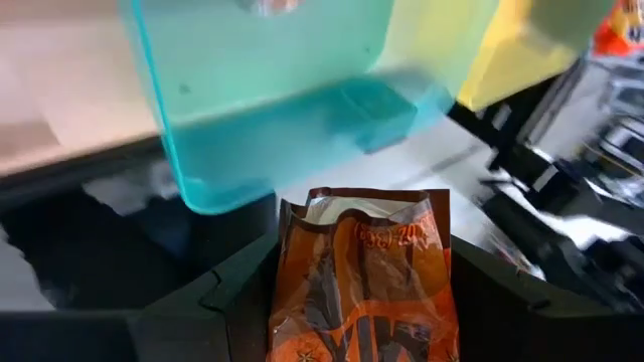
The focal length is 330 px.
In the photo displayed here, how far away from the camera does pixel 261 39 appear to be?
0.184m

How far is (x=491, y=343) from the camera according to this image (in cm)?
7.0

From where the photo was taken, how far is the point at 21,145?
5.64 inches

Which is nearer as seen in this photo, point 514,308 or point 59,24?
point 514,308

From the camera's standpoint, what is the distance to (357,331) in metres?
0.076

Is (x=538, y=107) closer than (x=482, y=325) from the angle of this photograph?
No

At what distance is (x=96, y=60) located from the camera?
0.140 meters

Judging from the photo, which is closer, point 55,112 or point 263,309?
point 263,309

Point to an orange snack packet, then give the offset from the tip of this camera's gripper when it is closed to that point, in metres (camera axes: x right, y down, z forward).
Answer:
(362, 293), offset (-0.001, 0.007, -0.032)

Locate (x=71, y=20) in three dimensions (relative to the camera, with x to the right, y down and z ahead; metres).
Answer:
(-0.099, -0.064, 0.126)

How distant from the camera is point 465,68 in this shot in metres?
0.231

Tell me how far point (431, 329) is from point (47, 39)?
0.168 meters

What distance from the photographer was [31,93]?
0.133m

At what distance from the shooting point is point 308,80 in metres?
0.226

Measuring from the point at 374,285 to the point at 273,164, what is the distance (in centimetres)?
12.3

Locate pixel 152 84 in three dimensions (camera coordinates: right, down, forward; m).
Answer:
(-0.083, -0.048, 0.156)

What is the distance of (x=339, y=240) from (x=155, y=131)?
14.4 centimetres

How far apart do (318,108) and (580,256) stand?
39.2 cm
